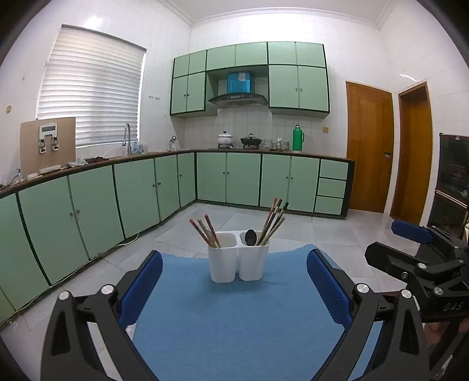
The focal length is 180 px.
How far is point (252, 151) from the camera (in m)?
2.191
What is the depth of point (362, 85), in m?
1.817
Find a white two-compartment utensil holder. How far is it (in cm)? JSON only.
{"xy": [251, 257], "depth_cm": 41.3}
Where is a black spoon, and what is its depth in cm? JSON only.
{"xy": [251, 237], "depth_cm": 45.4}
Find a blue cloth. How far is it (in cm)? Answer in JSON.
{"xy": [272, 328], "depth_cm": 29.8}
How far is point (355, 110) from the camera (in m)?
2.005
